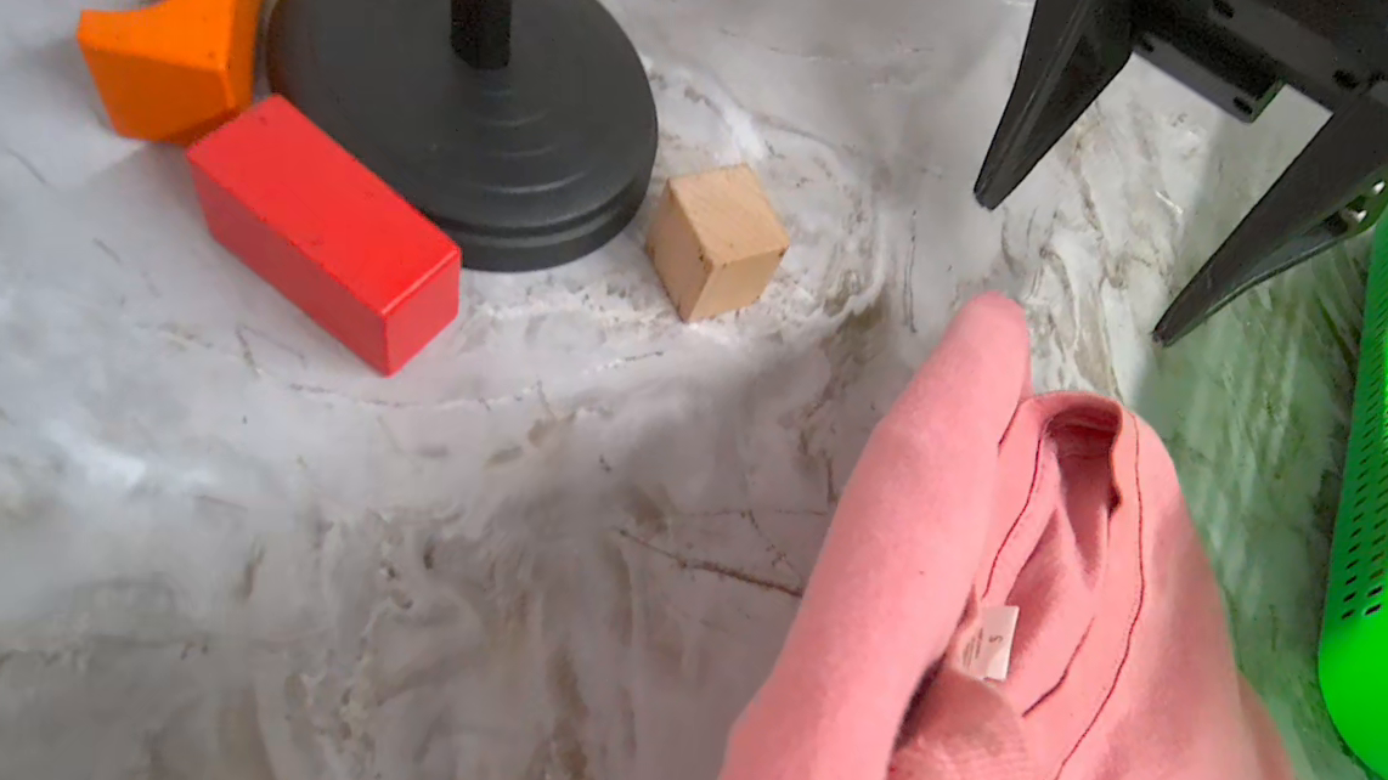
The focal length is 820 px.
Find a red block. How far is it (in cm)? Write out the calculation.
Location: (322, 227)
Edges: (275, 288), (373, 173)
Apparent span = √((373 - 275)² + (288 - 173)²) = 151 px
Physical span ≈ 3.6 cm
Distance from the camera = focal length × physical span / apparent span = 820 × 3.6 / 151 = 19.5 cm
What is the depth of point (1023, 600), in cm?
24.4
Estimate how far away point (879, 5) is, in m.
0.344
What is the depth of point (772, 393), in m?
0.259
